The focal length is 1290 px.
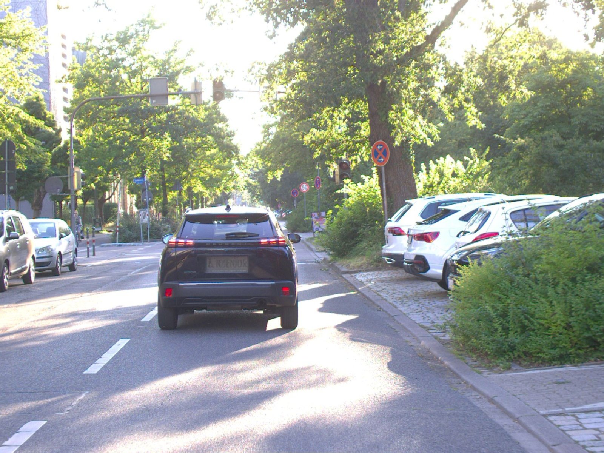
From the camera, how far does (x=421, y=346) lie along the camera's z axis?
14.9m

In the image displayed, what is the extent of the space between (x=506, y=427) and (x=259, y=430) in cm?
177

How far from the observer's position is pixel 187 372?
12074 millimetres

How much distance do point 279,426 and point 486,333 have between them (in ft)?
15.2

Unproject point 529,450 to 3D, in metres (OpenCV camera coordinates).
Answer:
(1.48, 1.45, 8.45)

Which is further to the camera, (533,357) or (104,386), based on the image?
(533,357)

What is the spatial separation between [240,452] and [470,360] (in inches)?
222

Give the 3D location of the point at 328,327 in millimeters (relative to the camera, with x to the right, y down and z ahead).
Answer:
(346, 1285, 16627)

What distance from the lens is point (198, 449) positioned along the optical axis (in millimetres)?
8274

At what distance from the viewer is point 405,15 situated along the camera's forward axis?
91.4 feet

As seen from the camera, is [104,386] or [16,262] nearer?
[104,386]

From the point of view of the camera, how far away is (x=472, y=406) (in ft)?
33.8

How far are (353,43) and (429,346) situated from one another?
13409 mm

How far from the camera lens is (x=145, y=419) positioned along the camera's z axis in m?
9.42

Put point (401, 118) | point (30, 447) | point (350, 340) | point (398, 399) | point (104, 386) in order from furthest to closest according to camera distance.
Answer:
point (401, 118)
point (350, 340)
point (104, 386)
point (398, 399)
point (30, 447)

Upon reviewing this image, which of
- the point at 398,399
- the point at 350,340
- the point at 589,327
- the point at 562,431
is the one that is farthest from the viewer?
the point at 350,340

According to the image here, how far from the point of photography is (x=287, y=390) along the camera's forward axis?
1106 centimetres

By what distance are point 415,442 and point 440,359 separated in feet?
17.6

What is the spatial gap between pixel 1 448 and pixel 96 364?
172 inches

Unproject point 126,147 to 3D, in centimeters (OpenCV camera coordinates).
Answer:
(-1010, -454, 7436)

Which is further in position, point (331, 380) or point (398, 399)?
point (331, 380)

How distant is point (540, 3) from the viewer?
2716cm

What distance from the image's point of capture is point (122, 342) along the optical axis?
48.4 ft
